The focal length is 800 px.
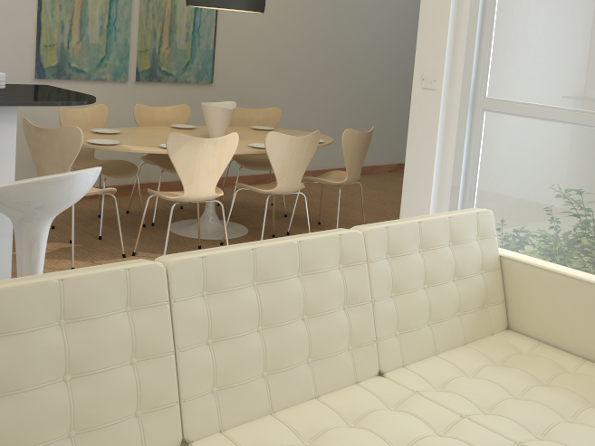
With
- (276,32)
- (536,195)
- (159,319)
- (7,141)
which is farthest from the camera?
(276,32)

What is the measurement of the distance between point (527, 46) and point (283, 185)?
194 cm

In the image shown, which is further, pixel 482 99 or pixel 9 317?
pixel 482 99

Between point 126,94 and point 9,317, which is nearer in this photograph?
point 9,317

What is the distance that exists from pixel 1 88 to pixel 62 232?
2.47 m

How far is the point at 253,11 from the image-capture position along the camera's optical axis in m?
5.82

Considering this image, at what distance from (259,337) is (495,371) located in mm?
939

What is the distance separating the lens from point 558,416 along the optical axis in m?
2.60

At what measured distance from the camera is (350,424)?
247 centimetres

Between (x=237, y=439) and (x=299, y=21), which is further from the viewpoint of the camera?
(x=299, y=21)

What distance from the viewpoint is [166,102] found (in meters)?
7.41

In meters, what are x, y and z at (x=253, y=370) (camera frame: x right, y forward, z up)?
(-0.13, 2.43, -0.43)

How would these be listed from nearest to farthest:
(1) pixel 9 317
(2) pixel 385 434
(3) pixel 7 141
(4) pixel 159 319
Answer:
(1) pixel 9 317 → (4) pixel 159 319 → (2) pixel 385 434 → (3) pixel 7 141

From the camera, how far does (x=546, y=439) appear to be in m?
2.46

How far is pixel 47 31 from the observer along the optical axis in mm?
6501

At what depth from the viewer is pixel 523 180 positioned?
490 centimetres

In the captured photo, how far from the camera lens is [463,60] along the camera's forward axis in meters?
5.06

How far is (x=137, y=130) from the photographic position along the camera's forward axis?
20.5 ft

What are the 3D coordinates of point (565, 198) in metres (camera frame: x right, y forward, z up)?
(1.60, 4.70, 0.14)

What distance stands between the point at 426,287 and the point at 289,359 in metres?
0.70

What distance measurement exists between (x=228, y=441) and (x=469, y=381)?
0.92m

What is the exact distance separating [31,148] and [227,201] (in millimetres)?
2492

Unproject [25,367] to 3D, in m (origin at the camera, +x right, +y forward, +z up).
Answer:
(-0.63, 1.99, -0.33)
